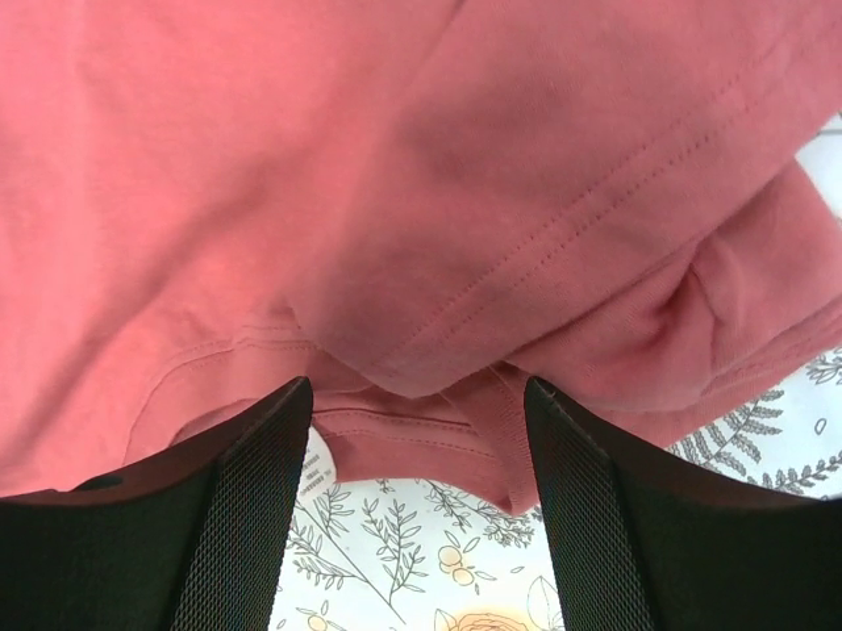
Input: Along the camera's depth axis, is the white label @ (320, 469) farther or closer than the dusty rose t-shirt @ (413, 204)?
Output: Farther
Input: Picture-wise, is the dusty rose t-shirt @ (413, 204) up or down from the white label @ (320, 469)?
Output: Up
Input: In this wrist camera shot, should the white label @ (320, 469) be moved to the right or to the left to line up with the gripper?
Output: Right
